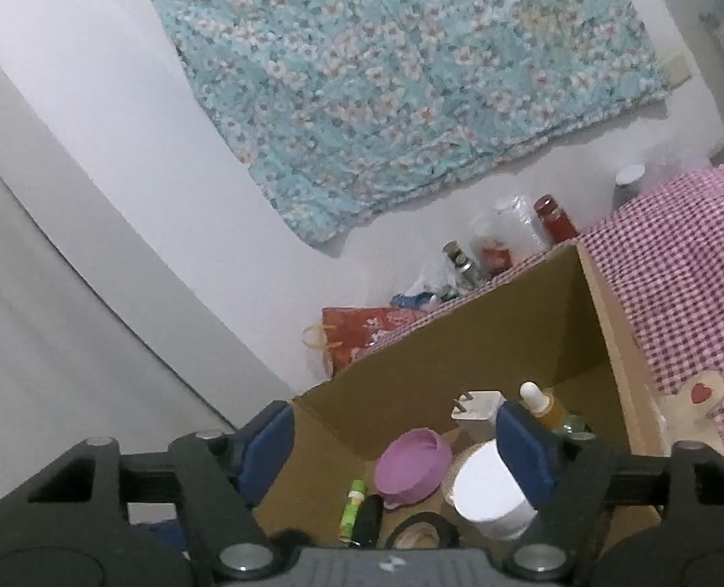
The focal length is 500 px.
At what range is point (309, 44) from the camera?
1.32 meters

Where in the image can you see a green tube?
(353,503)

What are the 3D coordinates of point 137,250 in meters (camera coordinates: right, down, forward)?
(-0.543, -0.106, 1.119)

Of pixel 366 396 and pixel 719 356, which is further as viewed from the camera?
pixel 366 396

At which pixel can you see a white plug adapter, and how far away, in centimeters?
(476, 406), 35.4 centimeters

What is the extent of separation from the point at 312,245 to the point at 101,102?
32.47 inches

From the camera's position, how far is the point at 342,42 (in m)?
1.30

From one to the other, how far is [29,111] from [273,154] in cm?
78.8

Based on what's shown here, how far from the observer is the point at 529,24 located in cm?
116.2

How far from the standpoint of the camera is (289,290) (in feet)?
4.70

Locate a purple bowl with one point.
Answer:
[412,466]

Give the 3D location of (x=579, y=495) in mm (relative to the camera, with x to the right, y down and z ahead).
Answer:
(35, 33, 71)

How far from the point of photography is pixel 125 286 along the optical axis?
1.20m

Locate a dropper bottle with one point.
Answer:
[543,403]

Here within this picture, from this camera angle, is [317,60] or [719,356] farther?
[317,60]

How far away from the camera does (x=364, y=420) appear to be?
0.45 metres

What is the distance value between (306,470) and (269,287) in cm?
100.3

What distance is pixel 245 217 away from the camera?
1449 millimetres

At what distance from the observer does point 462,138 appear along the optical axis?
138.2cm

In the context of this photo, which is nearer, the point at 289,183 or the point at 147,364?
the point at 147,364

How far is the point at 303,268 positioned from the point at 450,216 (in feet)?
1.59
